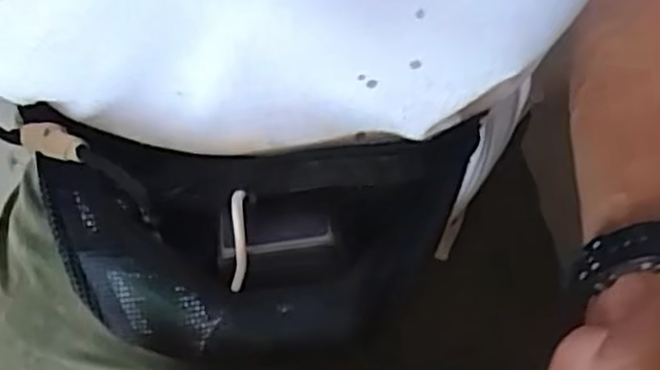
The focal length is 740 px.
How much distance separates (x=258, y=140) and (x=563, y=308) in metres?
0.327

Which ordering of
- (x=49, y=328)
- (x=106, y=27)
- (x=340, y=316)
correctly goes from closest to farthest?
(x=106, y=27)
(x=340, y=316)
(x=49, y=328)

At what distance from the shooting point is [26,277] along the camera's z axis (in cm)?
52.3

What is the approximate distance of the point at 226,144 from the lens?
32.6 centimetres

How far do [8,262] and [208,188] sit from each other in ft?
0.889

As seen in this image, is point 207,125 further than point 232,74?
Yes

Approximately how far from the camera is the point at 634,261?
1.016ft

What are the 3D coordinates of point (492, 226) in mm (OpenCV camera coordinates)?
(128, 32, 585)

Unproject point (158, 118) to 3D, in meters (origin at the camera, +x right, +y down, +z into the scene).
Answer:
(-0.075, -0.029, 0.318)

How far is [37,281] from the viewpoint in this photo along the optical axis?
0.523 m

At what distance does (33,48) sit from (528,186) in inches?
16.17

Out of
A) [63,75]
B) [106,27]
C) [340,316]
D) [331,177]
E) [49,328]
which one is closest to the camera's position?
[106,27]

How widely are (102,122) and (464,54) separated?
0.552ft

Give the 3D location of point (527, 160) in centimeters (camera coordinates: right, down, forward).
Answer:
(15.6, -1.9, 58.4)

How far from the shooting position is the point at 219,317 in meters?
0.361

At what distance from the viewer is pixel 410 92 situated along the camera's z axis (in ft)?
0.969

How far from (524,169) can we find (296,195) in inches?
12.21

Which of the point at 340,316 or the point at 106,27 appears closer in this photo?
the point at 106,27

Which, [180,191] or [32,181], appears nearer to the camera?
[180,191]

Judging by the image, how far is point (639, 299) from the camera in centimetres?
29.6

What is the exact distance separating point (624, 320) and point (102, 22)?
0.228 metres

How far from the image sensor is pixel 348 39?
0.882 feet

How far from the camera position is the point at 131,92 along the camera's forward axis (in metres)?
0.302
